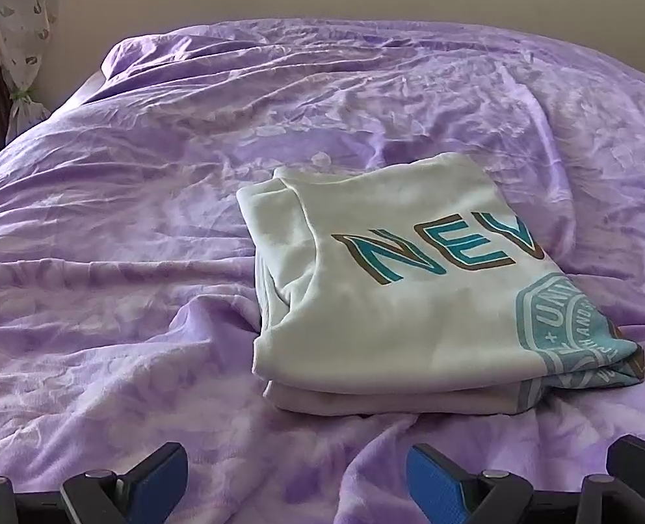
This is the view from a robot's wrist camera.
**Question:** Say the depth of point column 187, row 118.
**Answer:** Roughly 25.0 inches.

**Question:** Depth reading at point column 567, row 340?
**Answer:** Depth: 11.0 inches.

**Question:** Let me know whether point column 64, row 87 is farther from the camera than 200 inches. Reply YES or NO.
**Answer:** NO

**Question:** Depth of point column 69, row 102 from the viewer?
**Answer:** It's roughly 44.1 inches from the lens.

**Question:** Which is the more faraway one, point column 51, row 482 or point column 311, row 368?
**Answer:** Point column 311, row 368 is the farther one.

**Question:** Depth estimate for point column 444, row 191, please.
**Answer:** Looks like 18.2 inches.

